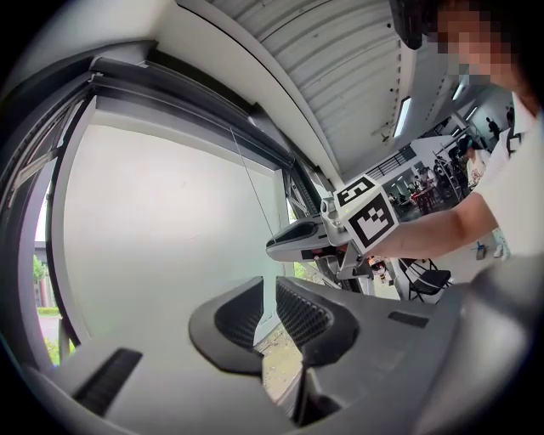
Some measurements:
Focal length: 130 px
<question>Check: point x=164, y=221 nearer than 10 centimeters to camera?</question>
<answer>no</answer>
